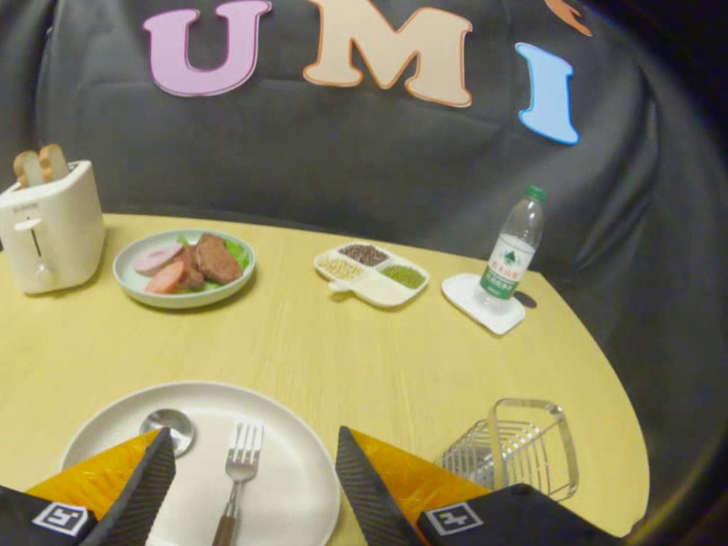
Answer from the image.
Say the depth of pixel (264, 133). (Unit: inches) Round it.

26 in

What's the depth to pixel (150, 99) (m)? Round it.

0.56 m

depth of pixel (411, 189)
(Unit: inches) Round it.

29 in

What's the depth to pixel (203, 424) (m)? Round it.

0.24 m

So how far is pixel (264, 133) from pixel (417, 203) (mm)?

379 mm

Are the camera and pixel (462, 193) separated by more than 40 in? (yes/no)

no

